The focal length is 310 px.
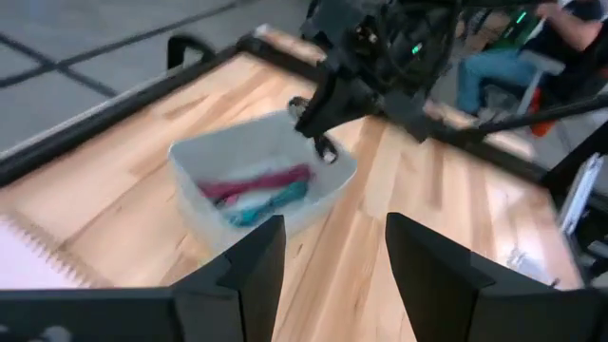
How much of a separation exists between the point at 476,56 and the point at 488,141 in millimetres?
1749

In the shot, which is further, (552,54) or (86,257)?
(552,54)

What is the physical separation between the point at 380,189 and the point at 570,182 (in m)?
0.416

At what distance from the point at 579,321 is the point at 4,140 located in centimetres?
185.7

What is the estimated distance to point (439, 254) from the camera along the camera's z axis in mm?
72

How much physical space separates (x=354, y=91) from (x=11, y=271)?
33.8cm

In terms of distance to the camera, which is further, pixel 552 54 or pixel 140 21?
pixel 140 21

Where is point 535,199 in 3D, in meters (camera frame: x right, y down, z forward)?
(0.456, 0.050, 0.609)

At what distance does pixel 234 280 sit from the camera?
61mm

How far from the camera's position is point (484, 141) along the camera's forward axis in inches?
27.06

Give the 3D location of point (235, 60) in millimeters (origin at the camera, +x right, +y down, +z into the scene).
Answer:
(-154, -244, 659)

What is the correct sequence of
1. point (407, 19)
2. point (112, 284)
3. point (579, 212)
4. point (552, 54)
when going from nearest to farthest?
point (407, 19) → point (112, 284) → point (579, 212) → point (552, 54)

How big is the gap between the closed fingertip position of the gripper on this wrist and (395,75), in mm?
200

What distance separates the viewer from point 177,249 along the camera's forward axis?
0.330 m

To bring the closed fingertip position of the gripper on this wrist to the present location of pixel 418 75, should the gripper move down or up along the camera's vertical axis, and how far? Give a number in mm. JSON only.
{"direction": "up", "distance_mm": 107}

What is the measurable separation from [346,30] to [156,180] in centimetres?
28.8

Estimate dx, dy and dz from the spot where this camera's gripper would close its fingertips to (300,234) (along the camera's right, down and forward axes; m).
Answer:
(-0.018, 0.057, 0.281)

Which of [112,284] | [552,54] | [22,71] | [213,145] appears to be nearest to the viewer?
[112,284]

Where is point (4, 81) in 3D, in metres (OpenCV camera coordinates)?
(-1.537, -0.470, 1.550)

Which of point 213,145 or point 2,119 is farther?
point 2,119

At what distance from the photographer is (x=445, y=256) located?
0.234 ft

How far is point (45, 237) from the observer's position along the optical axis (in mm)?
295

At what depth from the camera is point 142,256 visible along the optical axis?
0.313 meters

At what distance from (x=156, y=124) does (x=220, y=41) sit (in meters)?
2.371

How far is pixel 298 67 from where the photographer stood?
68.8cm

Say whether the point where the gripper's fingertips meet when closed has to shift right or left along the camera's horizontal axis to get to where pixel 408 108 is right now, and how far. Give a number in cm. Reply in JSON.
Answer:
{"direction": "right", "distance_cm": 7.2}

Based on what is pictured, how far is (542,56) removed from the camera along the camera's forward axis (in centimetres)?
184.8
